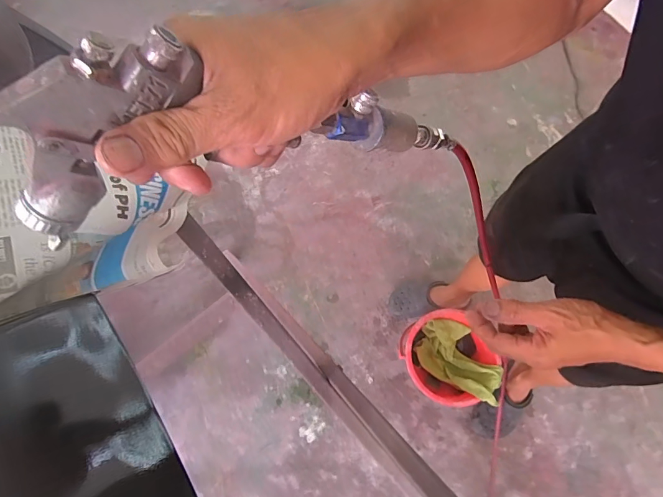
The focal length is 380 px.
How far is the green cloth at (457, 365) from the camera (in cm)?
105.5
